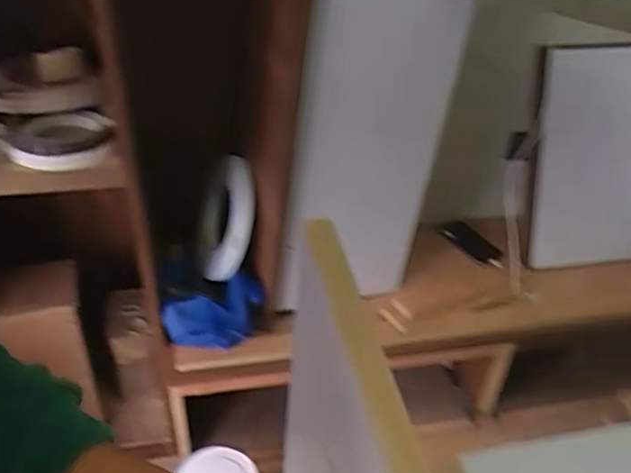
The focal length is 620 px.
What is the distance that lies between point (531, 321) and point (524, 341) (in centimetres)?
4.7

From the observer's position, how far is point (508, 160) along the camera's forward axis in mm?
1498

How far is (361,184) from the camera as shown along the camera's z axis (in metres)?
1.478

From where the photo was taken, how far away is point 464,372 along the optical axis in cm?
144.9

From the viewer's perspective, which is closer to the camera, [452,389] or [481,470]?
[481,470]

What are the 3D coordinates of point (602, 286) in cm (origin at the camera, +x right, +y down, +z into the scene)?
(65.1, 11.4, 140.8)

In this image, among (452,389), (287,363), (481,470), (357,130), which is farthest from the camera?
(452,389)

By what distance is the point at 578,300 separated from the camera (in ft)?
4.369

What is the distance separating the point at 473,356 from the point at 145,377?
731mm

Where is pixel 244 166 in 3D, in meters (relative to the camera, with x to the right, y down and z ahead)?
(-0.150, -0.148, 1.326)

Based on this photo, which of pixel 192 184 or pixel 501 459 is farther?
pixel 192 184

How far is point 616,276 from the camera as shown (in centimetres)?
144.5

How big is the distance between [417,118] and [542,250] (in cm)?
61.6

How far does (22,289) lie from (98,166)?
1.439 feet

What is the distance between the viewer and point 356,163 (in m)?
1.424

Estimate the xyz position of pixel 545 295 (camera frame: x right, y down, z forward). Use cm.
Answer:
(51.3, 13.3, 138.9)

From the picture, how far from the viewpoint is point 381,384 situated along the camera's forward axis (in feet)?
1.029

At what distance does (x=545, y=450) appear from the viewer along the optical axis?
796 millimetres

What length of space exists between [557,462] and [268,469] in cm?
76.8

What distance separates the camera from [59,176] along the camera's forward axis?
1.001 meters

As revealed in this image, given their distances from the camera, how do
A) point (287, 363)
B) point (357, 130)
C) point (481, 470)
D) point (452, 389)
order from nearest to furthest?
point (481, 470) → point (287, 363) → point (357, 130) → point (452, 389)

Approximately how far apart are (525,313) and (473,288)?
0.394 feet

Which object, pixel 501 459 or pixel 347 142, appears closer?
pixel 501 459
